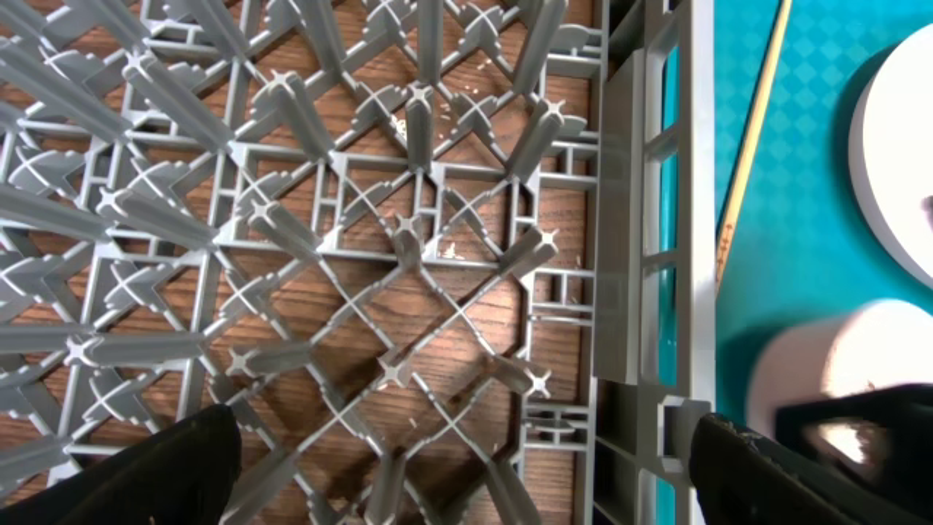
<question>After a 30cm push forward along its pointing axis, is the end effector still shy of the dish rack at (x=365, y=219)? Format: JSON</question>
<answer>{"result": false}</answer>
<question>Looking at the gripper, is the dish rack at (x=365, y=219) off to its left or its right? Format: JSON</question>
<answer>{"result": "left"}</answer>
